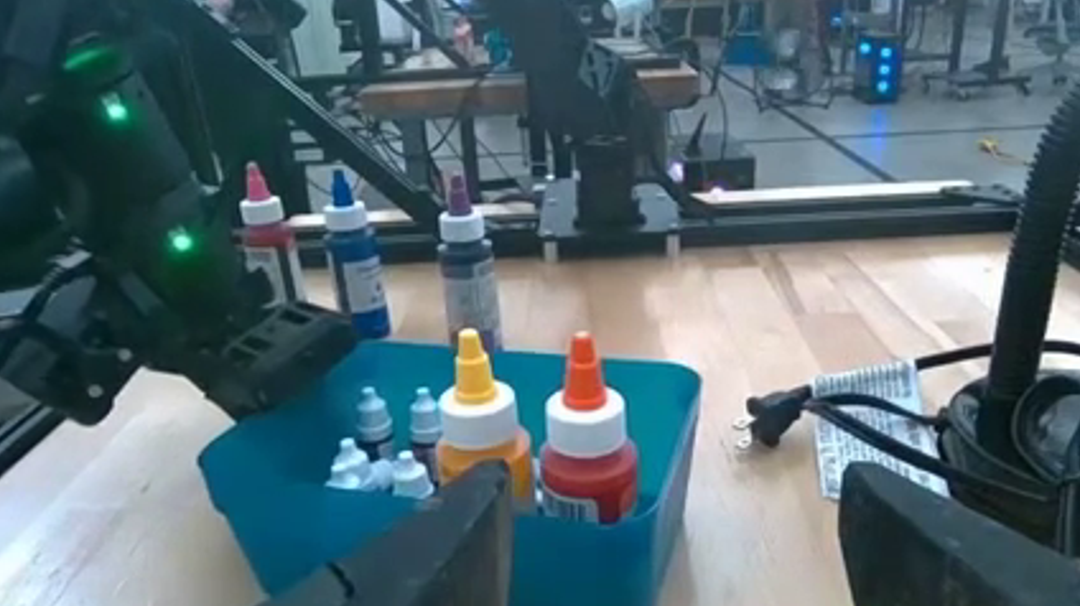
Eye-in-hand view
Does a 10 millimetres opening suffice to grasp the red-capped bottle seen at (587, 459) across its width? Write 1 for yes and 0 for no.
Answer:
0
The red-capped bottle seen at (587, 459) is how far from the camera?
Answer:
It's roughly 271 millimetres from the lens.
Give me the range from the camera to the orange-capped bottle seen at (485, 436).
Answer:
I'd estimate 281 millimetres.
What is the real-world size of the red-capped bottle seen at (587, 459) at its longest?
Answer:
That's around 61 millimetres.
